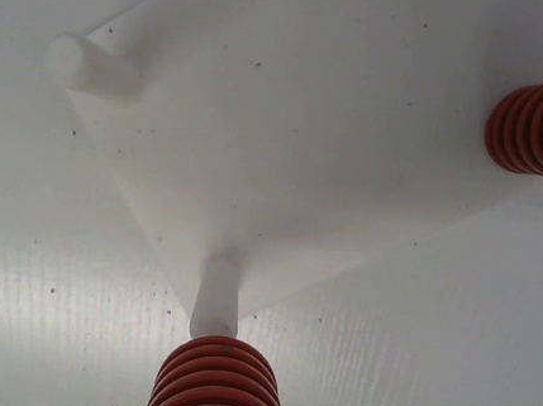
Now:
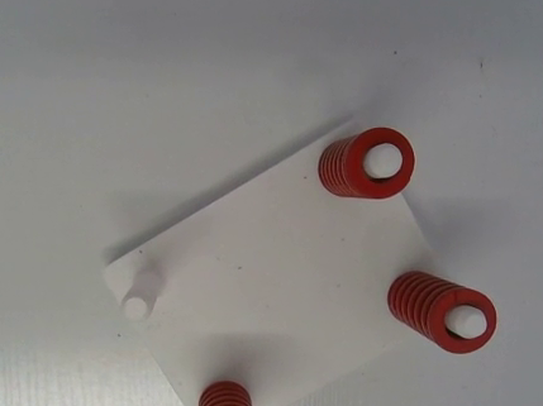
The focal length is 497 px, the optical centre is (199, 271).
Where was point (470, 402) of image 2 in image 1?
out of view
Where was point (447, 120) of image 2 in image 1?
out of view
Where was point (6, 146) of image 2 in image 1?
out of view
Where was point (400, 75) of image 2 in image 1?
out of view
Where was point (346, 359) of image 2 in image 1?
[398, 218]
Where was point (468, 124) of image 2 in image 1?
out of view
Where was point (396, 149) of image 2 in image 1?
out of view
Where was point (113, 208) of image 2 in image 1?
out of view
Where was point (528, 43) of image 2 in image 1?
out of view
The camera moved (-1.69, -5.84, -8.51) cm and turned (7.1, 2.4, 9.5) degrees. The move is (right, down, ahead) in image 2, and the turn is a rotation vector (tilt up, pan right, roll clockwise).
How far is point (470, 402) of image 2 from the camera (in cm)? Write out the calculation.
Same point in image 1: out of view, so can't triangulate
Estimated depth ≈ 29.1 cm
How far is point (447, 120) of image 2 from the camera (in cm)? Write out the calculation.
Same point in image 1: out of view, so can't triangulate
Estimated depth ≈ 26.7 cm
